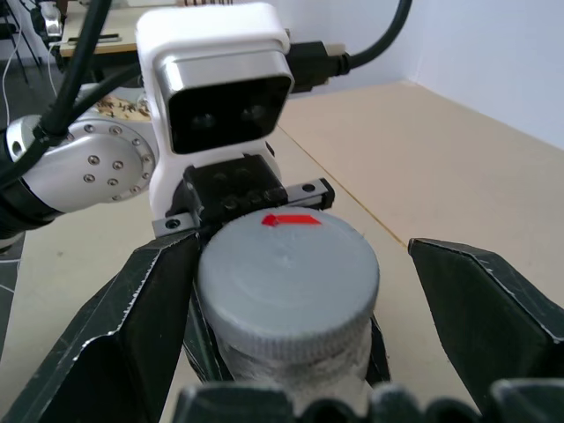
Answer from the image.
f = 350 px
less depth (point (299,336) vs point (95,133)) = Point (299,336).
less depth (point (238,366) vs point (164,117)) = Point (238,366).
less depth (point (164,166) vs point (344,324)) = Point (344,324).
